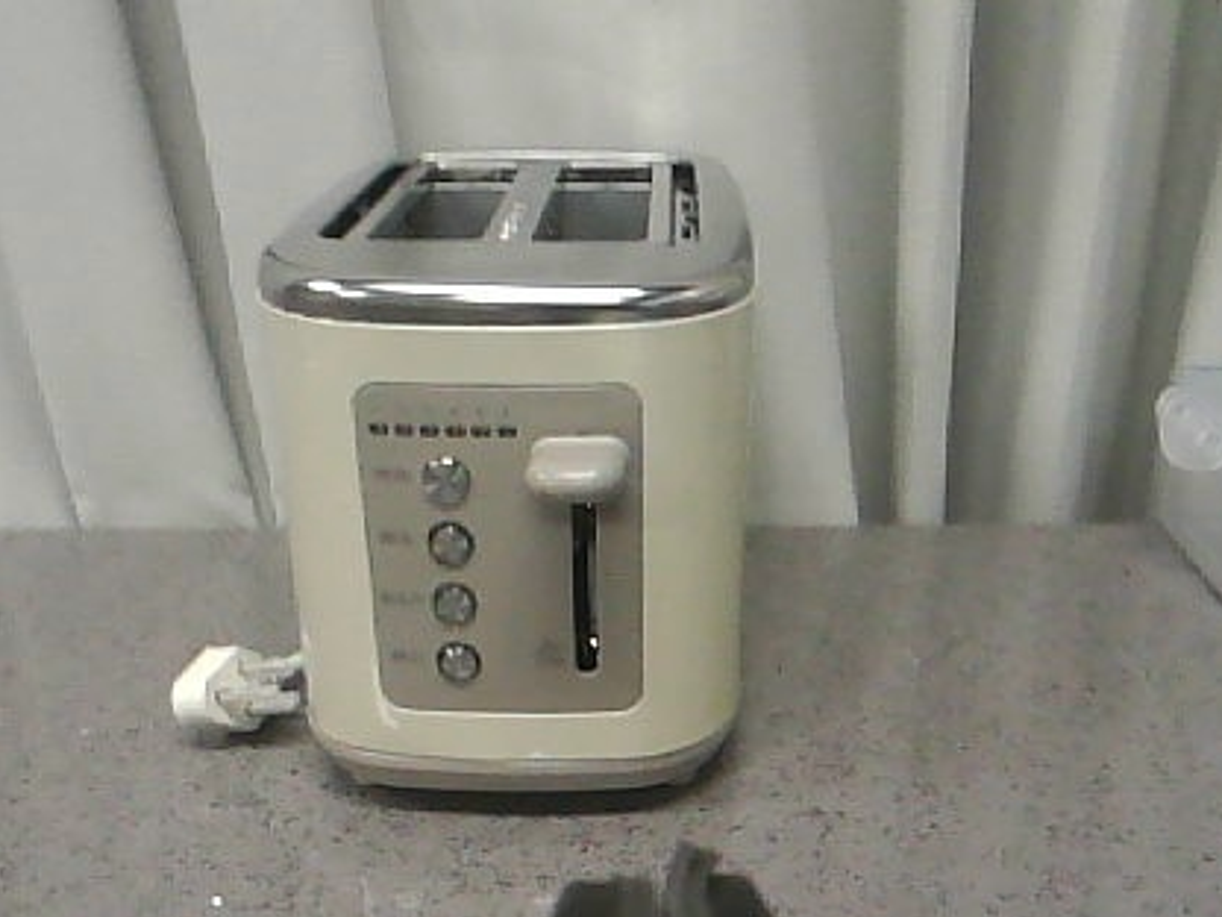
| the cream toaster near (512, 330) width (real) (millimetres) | 140 |
